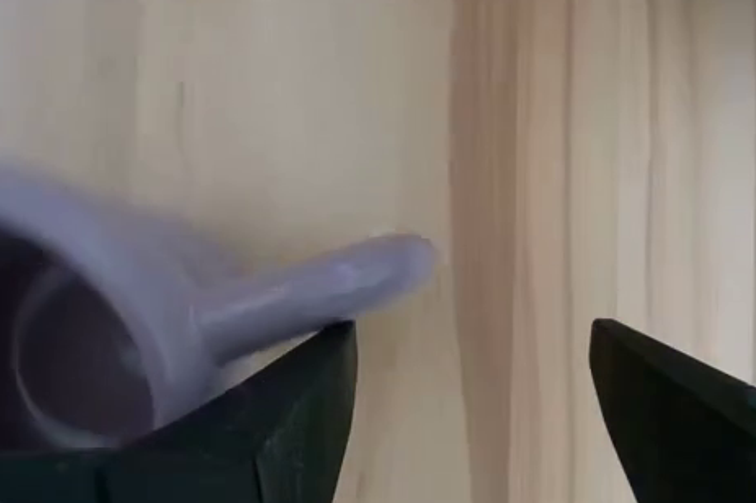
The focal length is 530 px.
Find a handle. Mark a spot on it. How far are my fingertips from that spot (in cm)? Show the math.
Where the fingertips would meet: pixel (482, 339), depth ≈ 10.9 cm
Handle: pixel (327, 284), depth ≈ 9.7 cm
Ahead = object depth − fingertip depth = 9.7 − 10.9 = -1.2 cm
Right of the fingertips ≈ -2.9 cm
Down from the fingertips ≈ -1.2 cm
Total distance = √(ahead² + right² + down²) = √((-1.2)² + (-2.9)² + (-1.2)²) = 3.4 cm
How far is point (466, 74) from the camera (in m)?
0.21
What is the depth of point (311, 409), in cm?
7.5
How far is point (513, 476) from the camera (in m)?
0.21
